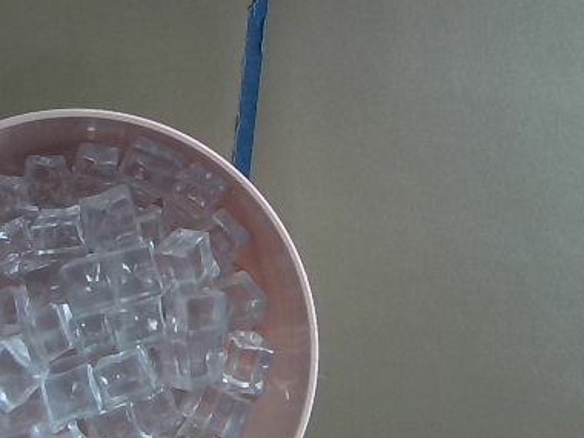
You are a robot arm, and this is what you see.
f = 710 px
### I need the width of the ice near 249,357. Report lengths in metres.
0.022 m

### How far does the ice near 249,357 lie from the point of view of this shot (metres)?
0.341 m

